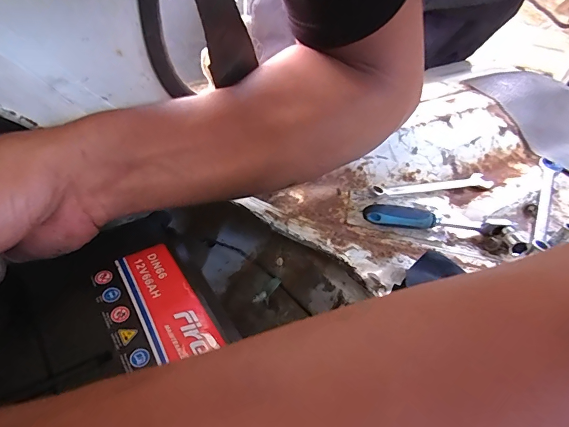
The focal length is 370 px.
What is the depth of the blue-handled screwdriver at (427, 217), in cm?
33.7
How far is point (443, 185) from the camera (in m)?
0.380
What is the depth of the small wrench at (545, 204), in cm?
37.9
